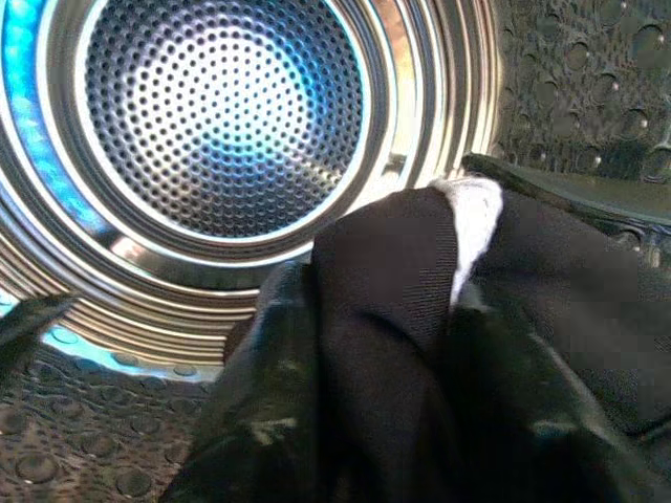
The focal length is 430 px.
Question: I need to know: is point (649, 50) over 18 cm from the camera?
[1] No
[2] Yes
Answer: [2] Yes

Question: How far from the camera would you say point (134, 322) is?
[1] 89.0 cm
[2] 328.2 cm
[3] 46.4 cm
[4] 170.9 cm
Answer: [3] 46.4 cm

Question: is point (621, 380) further away than 17 cm from cam
[1] No
[2] Yes
Answer: [1] No

Question: Between point (170, 420) and point (360, 443), which is at greater depth?
[1] point (170, 420)
[2] point (360, 443)
Answer: [1] point (170, 420)

Question: Which sits closer to the camera, point (649, 320) or point (215, 308), in this frame?
[1] point (649, 320)
[2] point (215, 308)
Answer: [1] point (649, 320)

